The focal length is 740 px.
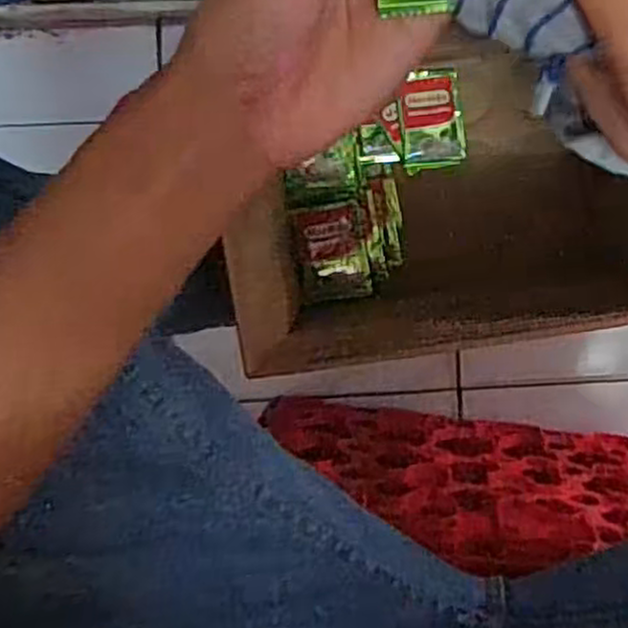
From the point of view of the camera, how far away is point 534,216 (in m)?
0.73

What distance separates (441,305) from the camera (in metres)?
0.78

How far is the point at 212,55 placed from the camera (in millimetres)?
232

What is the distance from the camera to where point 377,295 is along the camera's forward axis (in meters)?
0.78

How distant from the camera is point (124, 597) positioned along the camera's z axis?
364mm

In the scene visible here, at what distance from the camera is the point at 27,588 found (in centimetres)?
33.7

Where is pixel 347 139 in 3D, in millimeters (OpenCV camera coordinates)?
(38, -183, 750)

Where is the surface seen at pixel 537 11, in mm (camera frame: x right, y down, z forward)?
(77, -104, 231)

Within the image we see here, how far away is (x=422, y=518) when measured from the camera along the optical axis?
0.57 metres

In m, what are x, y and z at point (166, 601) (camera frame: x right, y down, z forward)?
(-0.058, 0.120, 0.374)

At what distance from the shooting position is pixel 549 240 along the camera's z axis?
72.8cm

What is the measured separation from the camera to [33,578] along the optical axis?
0.34 m
